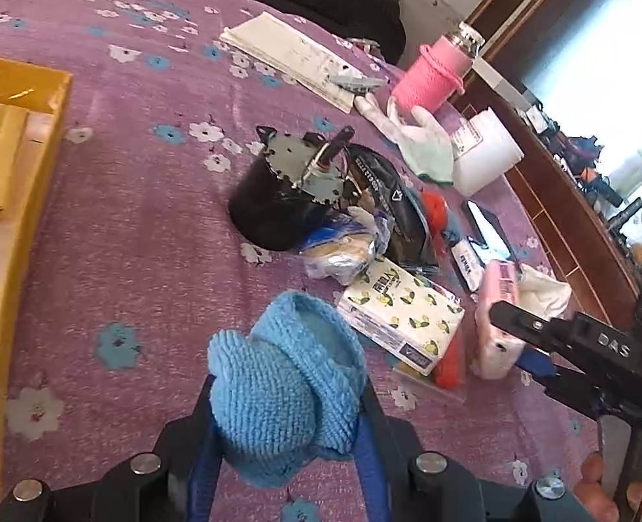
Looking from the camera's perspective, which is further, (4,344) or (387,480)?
(4,344)

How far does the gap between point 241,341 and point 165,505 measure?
4.5 centimetres

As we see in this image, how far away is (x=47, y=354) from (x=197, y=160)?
173mm

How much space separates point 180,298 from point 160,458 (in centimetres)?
13.1

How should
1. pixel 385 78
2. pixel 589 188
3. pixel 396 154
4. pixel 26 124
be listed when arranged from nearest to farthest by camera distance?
1. pixel 26 124
2. pixel 396 154
3. pixel 385 78
4. pixel 589 188

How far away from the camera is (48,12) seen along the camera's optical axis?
0.28 meters

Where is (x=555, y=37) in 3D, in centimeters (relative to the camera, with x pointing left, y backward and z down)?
(-96.1, -123.2, -90.3)

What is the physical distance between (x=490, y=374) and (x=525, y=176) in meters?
1.01

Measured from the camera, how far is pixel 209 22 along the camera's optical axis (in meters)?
0.44

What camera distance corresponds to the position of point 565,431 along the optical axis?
1.134ft

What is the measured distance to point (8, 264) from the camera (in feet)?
0.36

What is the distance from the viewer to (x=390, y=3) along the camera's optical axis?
1.41 m

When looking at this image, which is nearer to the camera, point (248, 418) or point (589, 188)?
point (248, 418)

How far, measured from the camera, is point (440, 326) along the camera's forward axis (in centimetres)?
23.8

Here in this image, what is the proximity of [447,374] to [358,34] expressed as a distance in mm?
1539

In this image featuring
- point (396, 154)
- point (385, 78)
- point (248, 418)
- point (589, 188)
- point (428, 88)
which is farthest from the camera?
point (589, 188)

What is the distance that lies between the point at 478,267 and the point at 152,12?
46.7cm

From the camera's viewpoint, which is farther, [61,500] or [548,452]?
[548,452]

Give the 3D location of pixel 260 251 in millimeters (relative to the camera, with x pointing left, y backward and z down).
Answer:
(37, -249, -6)

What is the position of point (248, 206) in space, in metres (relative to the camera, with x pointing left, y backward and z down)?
(0.044, -0.242, -0.034)

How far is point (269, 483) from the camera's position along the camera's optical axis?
0.10 meters

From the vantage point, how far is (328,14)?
4.437 ft

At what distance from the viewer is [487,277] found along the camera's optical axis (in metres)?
0.31
